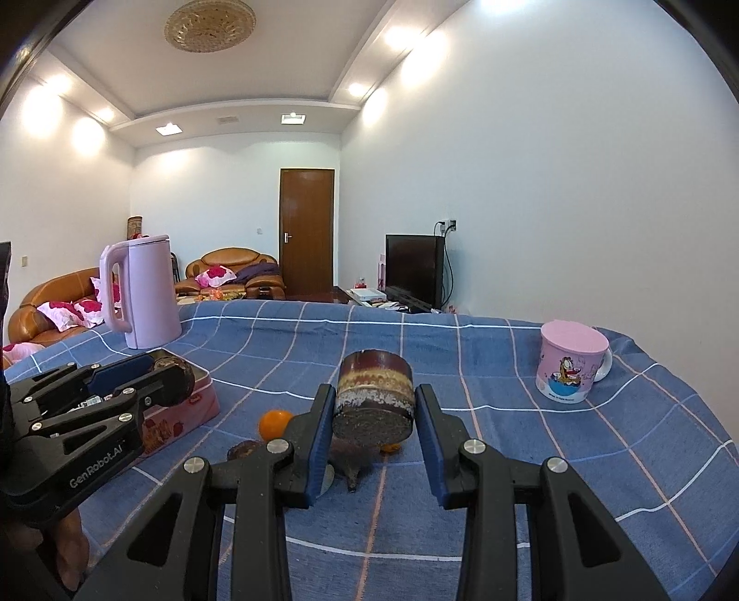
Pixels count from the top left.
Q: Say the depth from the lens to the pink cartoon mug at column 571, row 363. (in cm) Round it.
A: 28 cm
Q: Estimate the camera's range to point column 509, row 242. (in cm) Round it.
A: 125 cm
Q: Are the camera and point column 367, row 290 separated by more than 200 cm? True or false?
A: True
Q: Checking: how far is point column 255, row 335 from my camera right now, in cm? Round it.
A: 47 cm
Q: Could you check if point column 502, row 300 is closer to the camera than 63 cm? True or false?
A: False
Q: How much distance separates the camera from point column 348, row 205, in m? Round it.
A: 3.78 m
